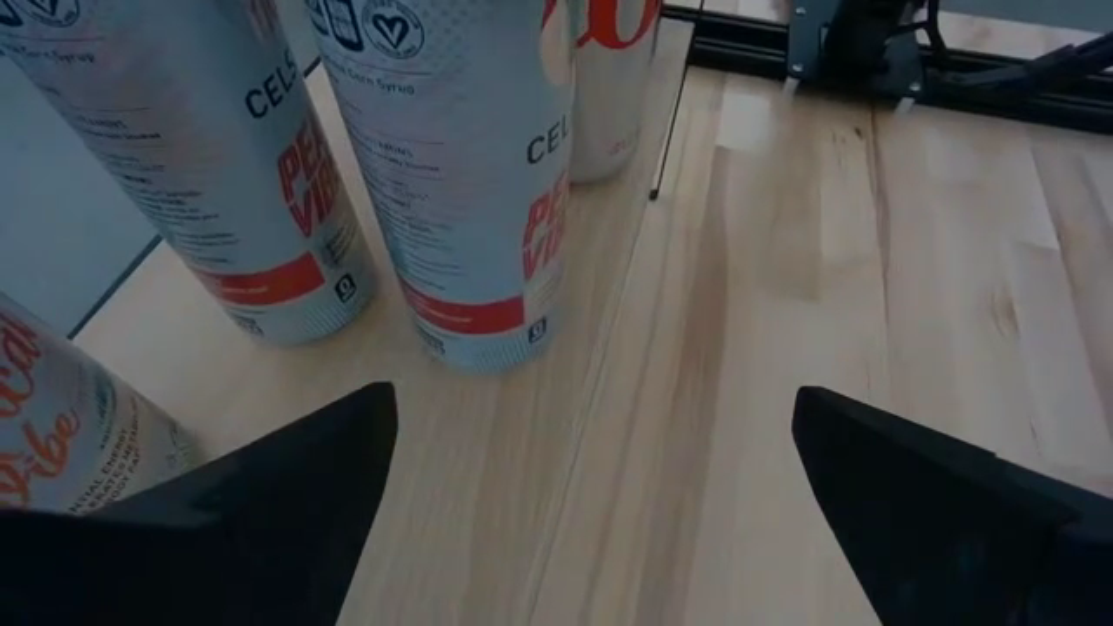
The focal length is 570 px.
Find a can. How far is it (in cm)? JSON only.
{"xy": [167, 77], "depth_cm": 12.1}
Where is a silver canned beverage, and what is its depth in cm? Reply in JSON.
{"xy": [94, 446], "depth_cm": 13.7}
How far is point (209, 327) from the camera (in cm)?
21.4
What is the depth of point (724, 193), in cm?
46.8
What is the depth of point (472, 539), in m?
0.175
